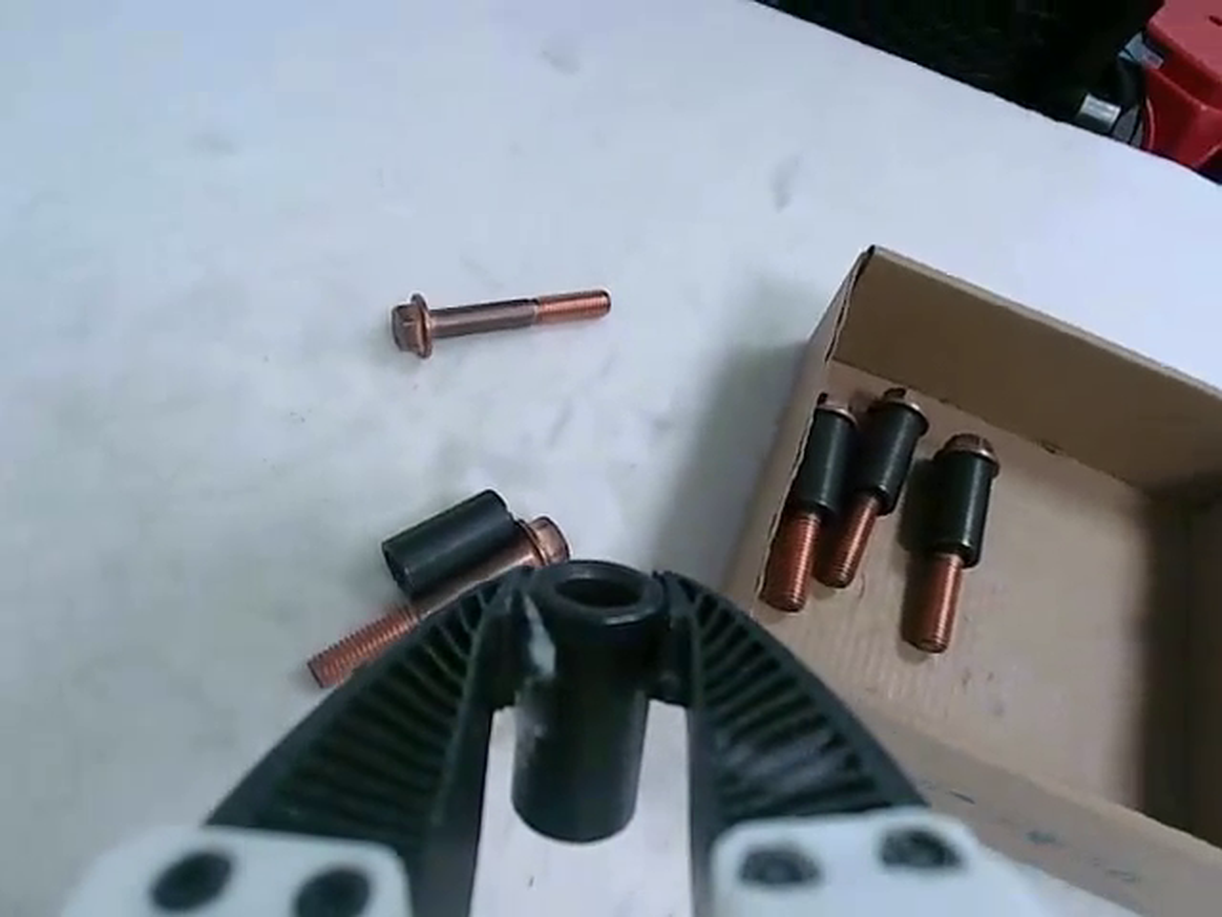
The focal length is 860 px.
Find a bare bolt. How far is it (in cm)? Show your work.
Pixel: (503, 316)
Endpoints: (392, 327), (573, 321)
Span in the image = √((573 - 392)² + (327 - 321)²) = 181 px
Real span ≈ 6.1 cm
Depth = focal length × real span / span in the image = 860 × 6.1 / 181 = 29.0 cm
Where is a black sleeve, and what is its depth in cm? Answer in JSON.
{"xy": [579, 736], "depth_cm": 12.1}
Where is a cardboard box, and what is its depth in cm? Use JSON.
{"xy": [1033, 363], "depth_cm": 28.0}
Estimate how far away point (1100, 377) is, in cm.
27.5
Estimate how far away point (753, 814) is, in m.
0.082
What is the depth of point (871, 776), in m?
0.087
